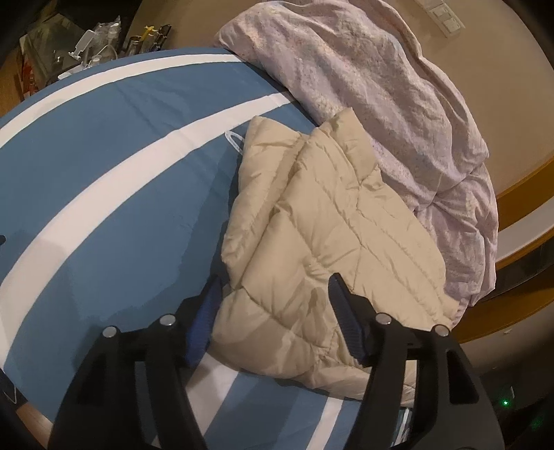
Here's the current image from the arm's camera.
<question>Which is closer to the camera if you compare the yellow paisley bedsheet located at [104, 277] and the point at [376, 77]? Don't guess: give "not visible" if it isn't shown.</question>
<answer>not visible</answer>
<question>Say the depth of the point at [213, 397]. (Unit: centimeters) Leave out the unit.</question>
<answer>10</answer>
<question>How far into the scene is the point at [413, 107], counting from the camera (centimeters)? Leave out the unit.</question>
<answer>32</answer>
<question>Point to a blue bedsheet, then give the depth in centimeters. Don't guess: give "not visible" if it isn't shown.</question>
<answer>[114, 180], 11 cm</answer>
